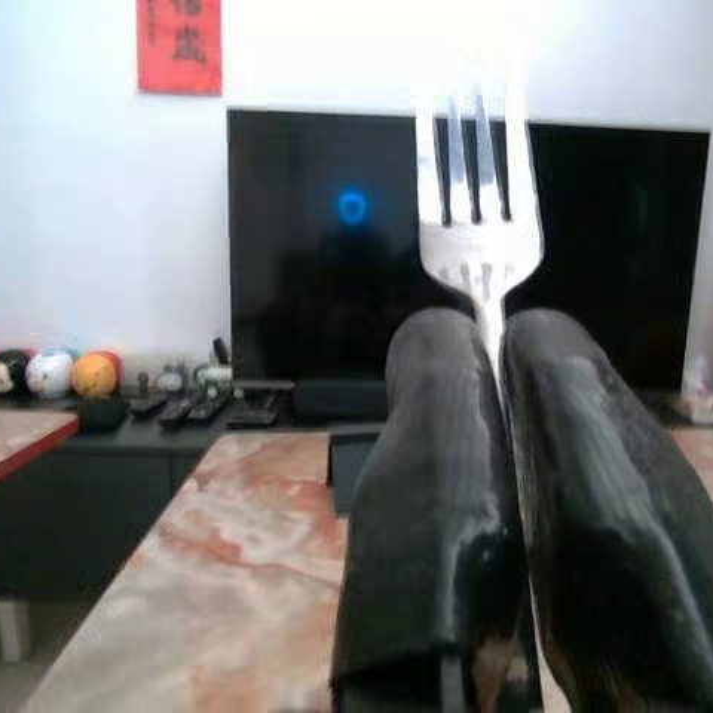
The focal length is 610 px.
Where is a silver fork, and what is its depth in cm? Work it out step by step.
Position in the image: (480, 259)
Edges: (421, 245), (541, 234)
Size in the image = √((541 - 421)² + (245 - 234)²) = 121 px
Real size ≈ 2.4 cm
Depth = focal length · real size / size in the image = 610 · 2.4 / 121 = 12.1 cm
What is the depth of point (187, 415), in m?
1.409
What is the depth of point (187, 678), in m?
0.362
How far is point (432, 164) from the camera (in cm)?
13.2
